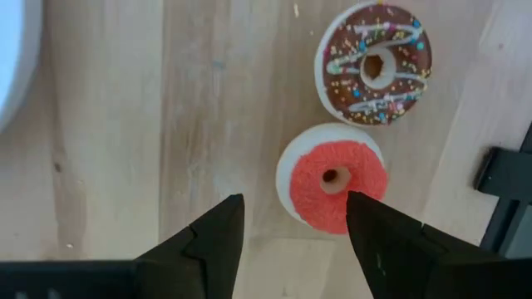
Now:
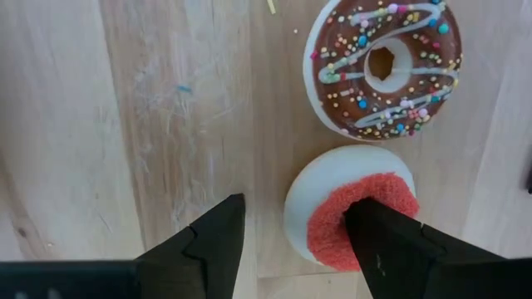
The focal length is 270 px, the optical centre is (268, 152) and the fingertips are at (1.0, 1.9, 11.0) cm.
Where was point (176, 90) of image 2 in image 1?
[211, 65]
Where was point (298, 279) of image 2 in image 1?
[284, 240]
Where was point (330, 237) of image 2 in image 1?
[315, 201]
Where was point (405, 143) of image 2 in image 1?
[382, 133]
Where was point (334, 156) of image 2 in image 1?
[328, 131]
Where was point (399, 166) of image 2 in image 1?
[376, 148]
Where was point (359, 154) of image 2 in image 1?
[346, 133]
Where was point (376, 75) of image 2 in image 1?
[368, 74]
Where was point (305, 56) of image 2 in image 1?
[318, 51]
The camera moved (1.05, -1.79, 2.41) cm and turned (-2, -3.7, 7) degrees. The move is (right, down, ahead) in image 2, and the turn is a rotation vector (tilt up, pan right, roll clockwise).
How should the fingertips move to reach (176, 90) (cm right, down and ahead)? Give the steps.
Match in image 1: (211, 65)
Lens distortion: small
With the camera's turn undone = (211, 65) rotated by (2, 3.7, -7) degrees = (218, 62)
Shift in x = 218 - 176 = 42 px
Pixels from centre = 218 - 268 = -50 px
Depth = (focal length * move right - pixels from centre * move ahead) / shift = (270 * 1.05 - (-50) * 2.41) / 42 = (283.5 - (-120.5)) / 42 = 404 / 42 = 9.6 cm
Right of the camera = (x - centre x) * depth / focal length = (176 - 268) * 9.6 / 270 = -3.3 cm
Down from the camera = (y - centre y) * depth / focal length = (90 - 152) * 9.6 / 270 = -2.2 cm
From the fingertips = (right, down, depth) - fingertips = (-3.3, -2.2, 9.6) - (1.0, 1.9, 11.0) = (-4.3, -4.1, -1.4) cm
Between the fingers? no
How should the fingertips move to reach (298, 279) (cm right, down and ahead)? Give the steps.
Match in image 1: (284, 240)
Lens distortion: small
With the camera's turn undone = (284, 240) rotated by (2, 3.7, -7) degrees = (311, 227)
Shift in y = 227 - 279 = -52 px
Pixels from centre = 227 - 152 = 75 px
Depth = (focal length * move down - pixels from centre * move ahead) / shift = (270 * (-1.79) - 75 * 2.41) / (-52) = (-483.3 - 180.75) / (-52) = -664.05 / (-52) = 12.8 cm
Right of the camera = (x - centre x) * depth / focal length = (298 - 268) * 12.8 / 270 = 1.4 cm
Down from the camera = (y - centre y) * depth / focal length = (279 - 152) * 12.8 / 270 = 6.0 cm
From the fingertips = (right, down, depth) - fingertips = (1.4, 6.0, 12.8) - (1.0, 1.9, 11.0) = (0.4, 4.1, 1.8) cm
Between the fingers? no
